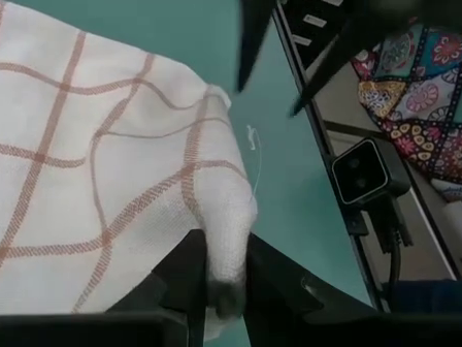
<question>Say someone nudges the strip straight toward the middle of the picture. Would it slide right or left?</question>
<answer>right</answer>
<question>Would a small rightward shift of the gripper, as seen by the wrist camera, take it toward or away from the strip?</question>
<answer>away from</answer>
